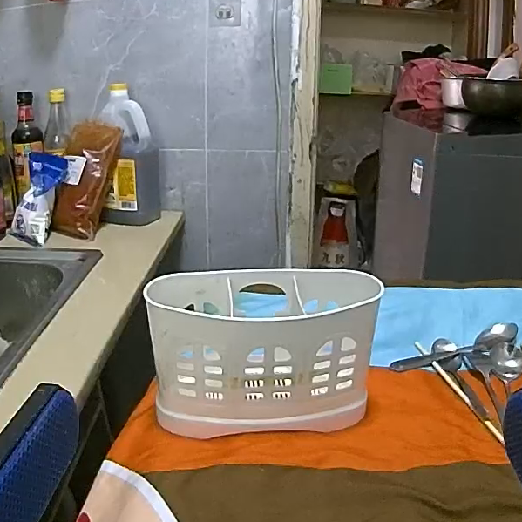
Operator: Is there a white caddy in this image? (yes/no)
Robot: yes
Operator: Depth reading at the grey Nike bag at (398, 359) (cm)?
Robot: I can't find the grey Nike bag in this picture.
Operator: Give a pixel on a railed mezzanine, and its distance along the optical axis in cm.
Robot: No railed mezzanine in view, so I can't say.
